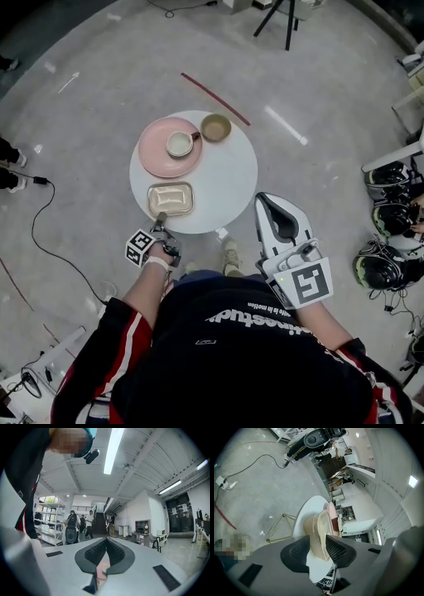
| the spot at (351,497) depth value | 3.2 metres. |
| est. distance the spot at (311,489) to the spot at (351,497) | 3.0 metres. |
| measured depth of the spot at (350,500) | 3.1 metres. |
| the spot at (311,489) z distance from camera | 1.6 metres. |
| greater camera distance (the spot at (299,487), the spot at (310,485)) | The spot at (310,485). |
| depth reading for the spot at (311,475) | 1.8 metres. |
